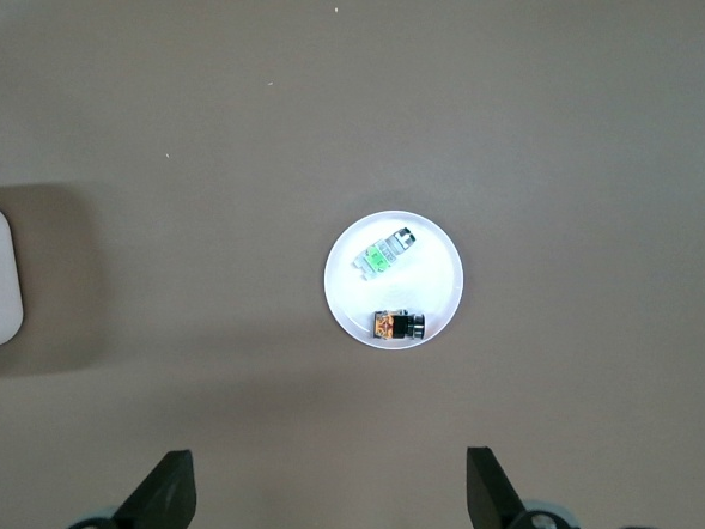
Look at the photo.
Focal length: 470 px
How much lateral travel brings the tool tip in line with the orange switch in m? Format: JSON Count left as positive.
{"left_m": -0.059}

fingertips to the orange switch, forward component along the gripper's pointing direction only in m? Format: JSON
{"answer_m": 0.443}

